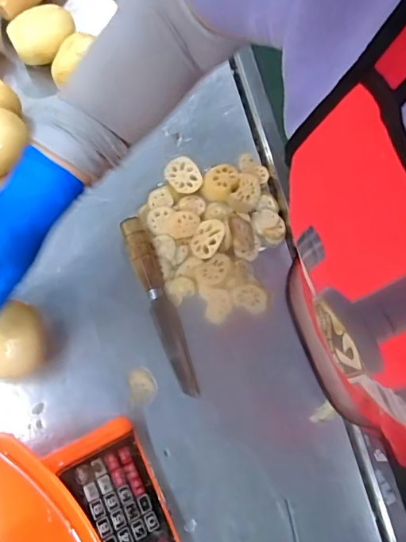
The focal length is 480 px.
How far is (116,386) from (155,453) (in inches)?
3.18

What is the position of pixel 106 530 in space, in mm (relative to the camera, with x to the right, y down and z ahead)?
(-85, 230, 404)

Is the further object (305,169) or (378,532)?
(378,532)

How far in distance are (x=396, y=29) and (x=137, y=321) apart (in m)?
0.380

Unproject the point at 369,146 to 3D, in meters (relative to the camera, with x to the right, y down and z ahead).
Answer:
(0.079, -0.059, 0.245)

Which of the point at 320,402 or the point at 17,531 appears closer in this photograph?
the point at 17,531

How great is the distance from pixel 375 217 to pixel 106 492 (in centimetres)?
33.3

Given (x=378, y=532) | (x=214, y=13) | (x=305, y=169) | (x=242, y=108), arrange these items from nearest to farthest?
(x=305, y=169), (x=214, y=13), (x=378, y=532), (x=242, y=108)

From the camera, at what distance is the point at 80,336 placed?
516 millimetres

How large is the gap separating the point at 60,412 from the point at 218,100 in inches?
16.20

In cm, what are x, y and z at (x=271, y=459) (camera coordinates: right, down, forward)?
(7.0, 19.9, 50.0)

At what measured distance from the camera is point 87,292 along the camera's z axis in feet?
1.762

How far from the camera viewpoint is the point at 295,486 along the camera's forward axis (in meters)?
0.493

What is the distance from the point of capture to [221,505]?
48.3cm

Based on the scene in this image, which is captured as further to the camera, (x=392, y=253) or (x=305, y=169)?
(x=305, y=169)

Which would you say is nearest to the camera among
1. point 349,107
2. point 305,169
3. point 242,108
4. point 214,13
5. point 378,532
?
point 349,107

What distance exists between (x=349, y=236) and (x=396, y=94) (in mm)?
72

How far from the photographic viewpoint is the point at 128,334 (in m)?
0.523

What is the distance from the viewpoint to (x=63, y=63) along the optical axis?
1.832 feet

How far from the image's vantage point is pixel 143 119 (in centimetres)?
42.8

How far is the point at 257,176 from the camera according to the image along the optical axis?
0.584m

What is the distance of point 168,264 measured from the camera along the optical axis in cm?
54.8

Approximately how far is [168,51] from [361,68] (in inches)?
8.01
